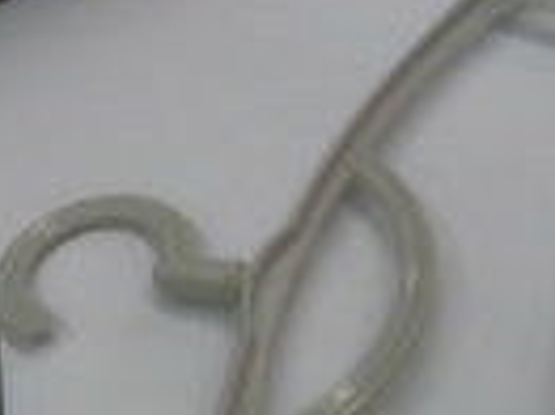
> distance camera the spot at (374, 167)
29.3 cm
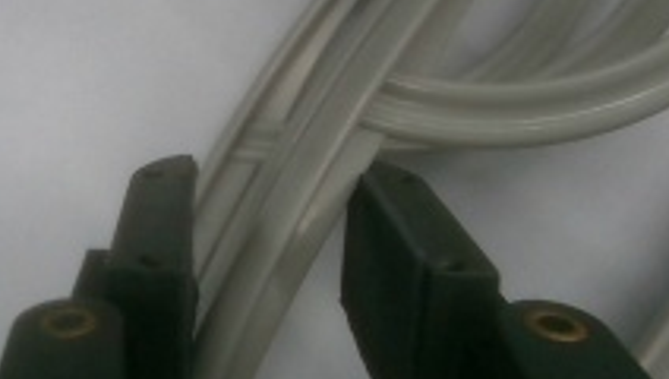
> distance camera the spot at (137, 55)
15.7 cm
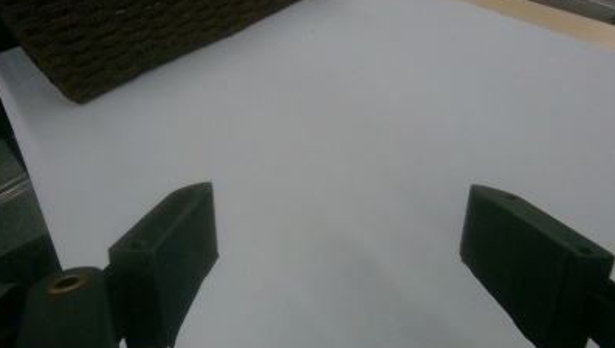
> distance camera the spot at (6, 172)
114.9 cm
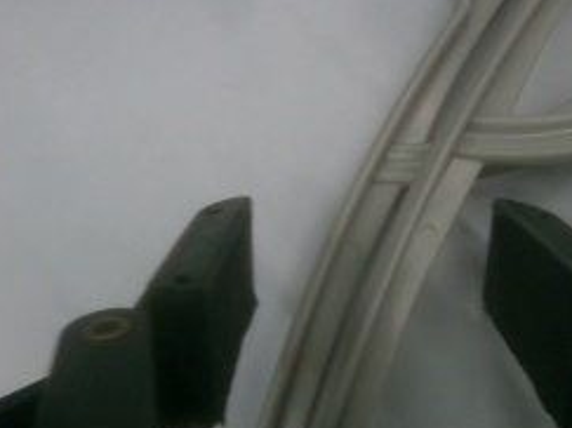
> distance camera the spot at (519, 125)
9.4 cm
